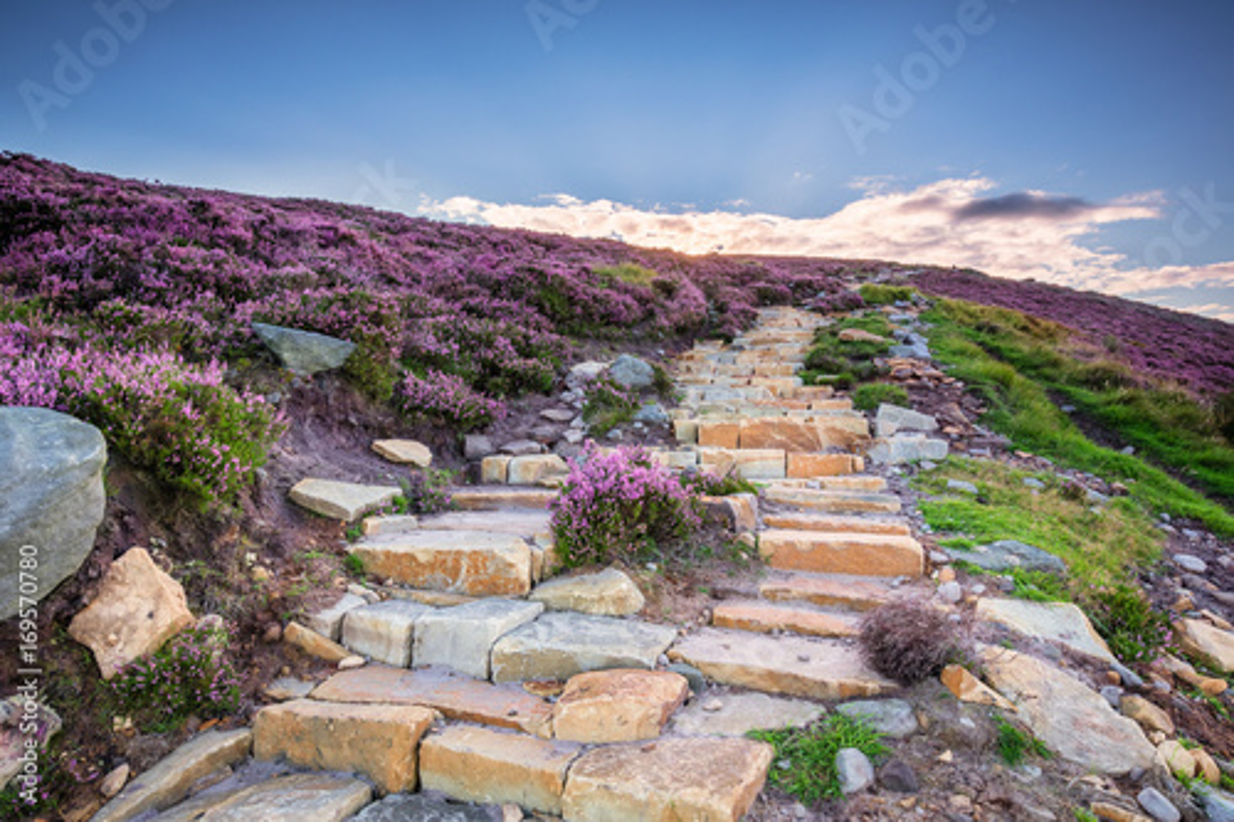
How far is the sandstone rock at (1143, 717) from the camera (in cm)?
351.0
